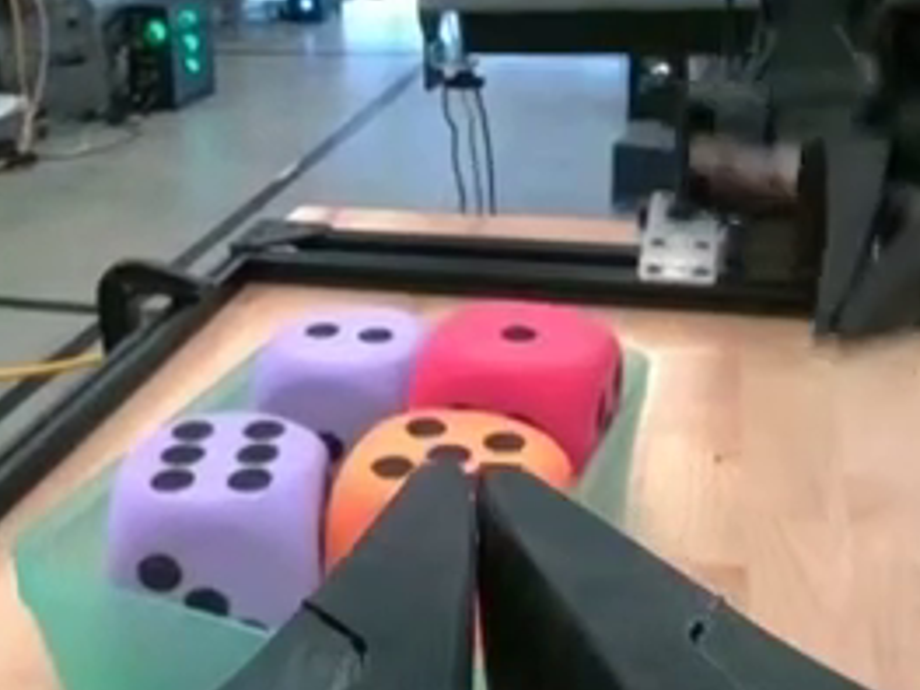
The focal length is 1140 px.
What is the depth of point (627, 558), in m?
0.083
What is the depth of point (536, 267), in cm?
78.6
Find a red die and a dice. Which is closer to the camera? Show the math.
Red die: at (519, 359), depth ≈ 45.9 cm
Dice: at (225, 481), depth ≈ 41.2 cm
Compare the depths: 41.2 < 45.9
Closer to the camera: dice
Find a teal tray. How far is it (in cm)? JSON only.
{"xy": [148, 656], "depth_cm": 38.6}
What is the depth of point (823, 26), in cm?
66.5
